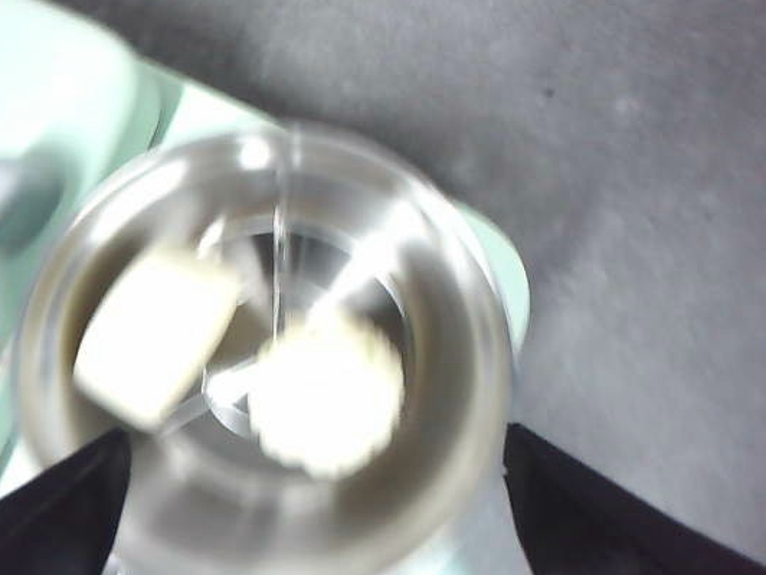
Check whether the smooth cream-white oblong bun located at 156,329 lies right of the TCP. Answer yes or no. no
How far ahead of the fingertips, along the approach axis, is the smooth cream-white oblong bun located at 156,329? about 9.5 centimeters
